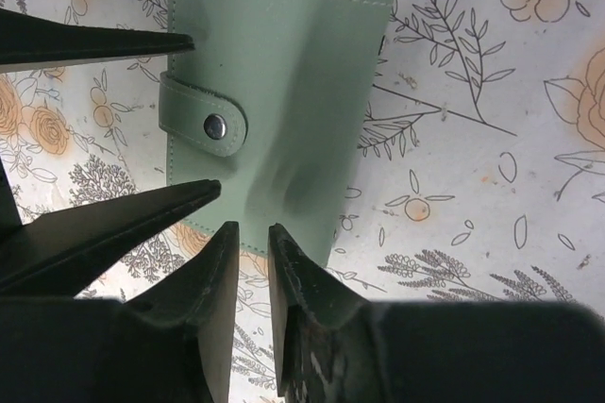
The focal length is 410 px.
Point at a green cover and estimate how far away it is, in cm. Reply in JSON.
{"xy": [277, 68], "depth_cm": 14.2}
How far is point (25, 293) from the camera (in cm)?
10.5
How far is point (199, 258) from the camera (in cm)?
10.6
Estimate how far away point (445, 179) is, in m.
0.15
